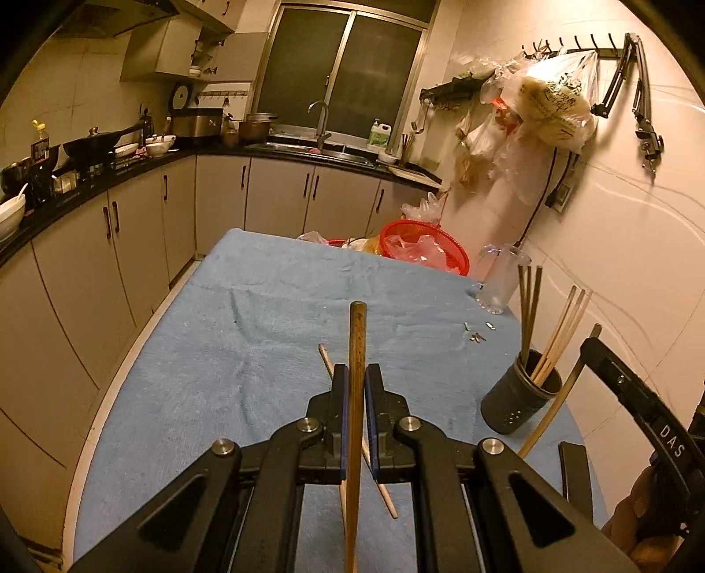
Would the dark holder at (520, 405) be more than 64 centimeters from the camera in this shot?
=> no
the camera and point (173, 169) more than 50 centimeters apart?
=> yes
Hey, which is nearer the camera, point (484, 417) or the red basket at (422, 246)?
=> point (484, 417)
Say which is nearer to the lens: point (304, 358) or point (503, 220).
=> point (304, 358)
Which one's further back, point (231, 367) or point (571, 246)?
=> point (571, 246)
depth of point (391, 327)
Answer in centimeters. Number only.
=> 43.8
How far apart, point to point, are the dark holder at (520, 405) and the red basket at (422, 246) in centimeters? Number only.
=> 59.2
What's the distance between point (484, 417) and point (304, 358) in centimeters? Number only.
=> 26.6
